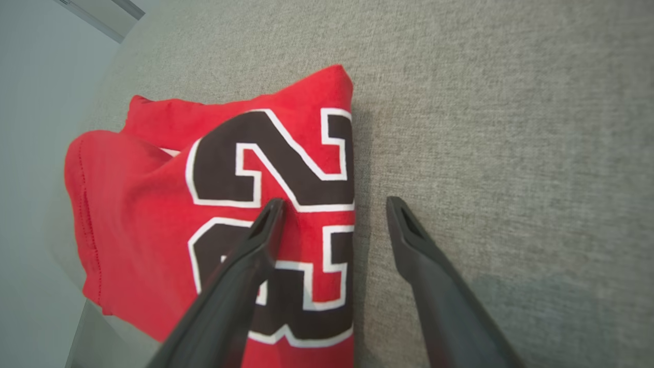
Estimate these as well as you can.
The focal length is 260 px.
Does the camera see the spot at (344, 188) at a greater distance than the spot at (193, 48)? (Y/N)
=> N
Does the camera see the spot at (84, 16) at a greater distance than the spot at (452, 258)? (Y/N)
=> Y
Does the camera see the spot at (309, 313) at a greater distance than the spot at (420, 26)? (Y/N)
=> N
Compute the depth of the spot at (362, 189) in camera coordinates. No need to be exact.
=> ~5 in
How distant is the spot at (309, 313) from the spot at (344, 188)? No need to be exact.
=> ~2 in
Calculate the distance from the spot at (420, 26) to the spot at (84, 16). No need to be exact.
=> ~40 in
